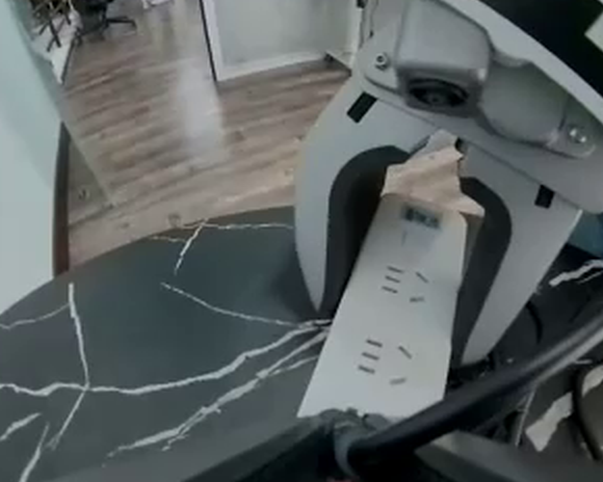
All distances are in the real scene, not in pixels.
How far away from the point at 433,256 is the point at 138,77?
2.24m

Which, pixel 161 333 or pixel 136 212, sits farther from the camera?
pixel 136 212

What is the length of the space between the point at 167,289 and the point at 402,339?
13.4cm

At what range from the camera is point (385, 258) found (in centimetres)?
15.2

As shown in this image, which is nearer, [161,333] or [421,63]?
[421,63]

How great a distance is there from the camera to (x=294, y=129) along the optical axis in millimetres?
1371

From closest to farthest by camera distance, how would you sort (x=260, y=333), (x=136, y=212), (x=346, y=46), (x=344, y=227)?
(x=344, y=227) → (x=260, y=333) → (x=136, y=212) → (x=346, y=46)

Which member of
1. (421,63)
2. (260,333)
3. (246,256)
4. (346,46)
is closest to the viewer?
(421,63)

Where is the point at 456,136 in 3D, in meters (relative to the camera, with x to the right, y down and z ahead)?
(0.050, -0.035, 0.093)

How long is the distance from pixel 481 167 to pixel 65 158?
178.8 cm

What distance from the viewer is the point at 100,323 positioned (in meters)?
0.17

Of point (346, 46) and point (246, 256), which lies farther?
point (346, 46)

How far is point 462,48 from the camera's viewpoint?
0.190 ft

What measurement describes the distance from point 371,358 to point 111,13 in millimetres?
3908

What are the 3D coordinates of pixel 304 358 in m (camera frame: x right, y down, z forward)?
(0.001, 0.058, 0.148)

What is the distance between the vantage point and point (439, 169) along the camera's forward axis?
123.2cm

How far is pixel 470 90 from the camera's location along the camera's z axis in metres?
0.06

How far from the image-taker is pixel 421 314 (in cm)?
13.3

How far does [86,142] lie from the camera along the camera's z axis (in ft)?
4.63

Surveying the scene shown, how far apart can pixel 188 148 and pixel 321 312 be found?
134.9 centimetres

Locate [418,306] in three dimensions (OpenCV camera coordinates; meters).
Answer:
(0.054, 0.030, 0.135)

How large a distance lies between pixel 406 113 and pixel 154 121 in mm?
1659

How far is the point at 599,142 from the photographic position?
67mm
